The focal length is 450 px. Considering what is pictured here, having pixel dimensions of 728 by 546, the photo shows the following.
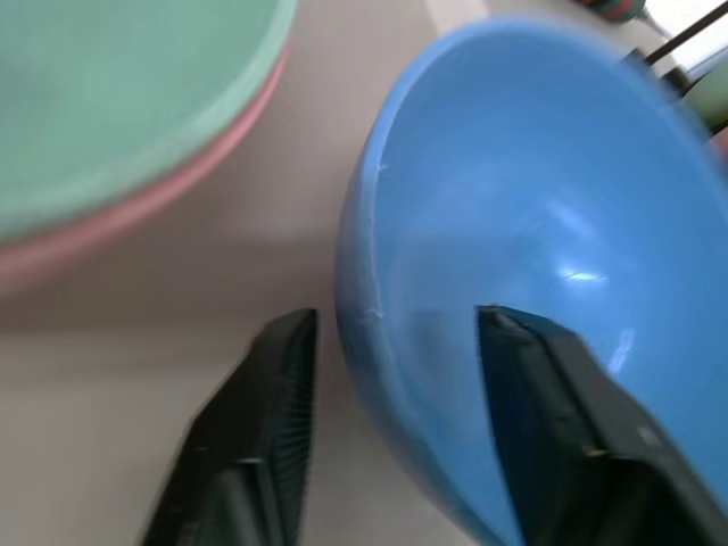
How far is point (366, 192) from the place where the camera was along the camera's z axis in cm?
8.5

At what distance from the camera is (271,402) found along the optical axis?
0.215 feet

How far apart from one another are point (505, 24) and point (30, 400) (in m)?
0.148

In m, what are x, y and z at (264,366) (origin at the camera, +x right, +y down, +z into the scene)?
(-0.015, 0.015, 0.072)

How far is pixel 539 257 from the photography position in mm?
170

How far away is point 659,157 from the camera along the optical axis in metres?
0.165

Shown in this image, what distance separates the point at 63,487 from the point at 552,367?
100 millimetres

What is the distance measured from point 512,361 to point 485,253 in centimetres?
8.7

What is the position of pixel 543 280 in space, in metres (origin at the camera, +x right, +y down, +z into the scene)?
(0.070, 0.003, 0.169)

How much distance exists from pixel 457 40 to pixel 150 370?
10.9 centimetres

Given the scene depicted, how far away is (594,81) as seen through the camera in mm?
151

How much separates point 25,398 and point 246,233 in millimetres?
63

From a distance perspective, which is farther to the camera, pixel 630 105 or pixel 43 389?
pixel 630 105

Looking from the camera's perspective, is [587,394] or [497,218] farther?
[497,218]

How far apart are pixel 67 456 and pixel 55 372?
1.8cm

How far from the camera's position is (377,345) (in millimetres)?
82

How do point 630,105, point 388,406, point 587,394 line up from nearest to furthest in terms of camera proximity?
1. point 587,394
2. point 388,406
3. point 630,105

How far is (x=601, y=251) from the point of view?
176 millimetres

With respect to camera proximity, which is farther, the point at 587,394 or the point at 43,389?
the point at 43,389

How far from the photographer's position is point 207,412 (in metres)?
0.066

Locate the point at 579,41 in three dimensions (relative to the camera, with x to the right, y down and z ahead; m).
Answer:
(0.070, -0.073, 0.140)

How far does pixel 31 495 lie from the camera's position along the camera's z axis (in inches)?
3.56

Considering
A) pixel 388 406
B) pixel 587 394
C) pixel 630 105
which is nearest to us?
pixel 587 394
